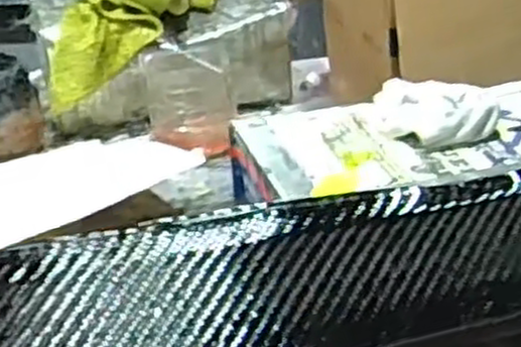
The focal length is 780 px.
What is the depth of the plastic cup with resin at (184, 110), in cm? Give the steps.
Opposite edges: (187, 52), (187, 150)
Actual span ≈ 8.8 cm
Apparent span = 150 - 52 = 98 px
Distance from the camera = focal length · actual span / apparent span = 780 · 8.8 / 98 = 70.0 cm
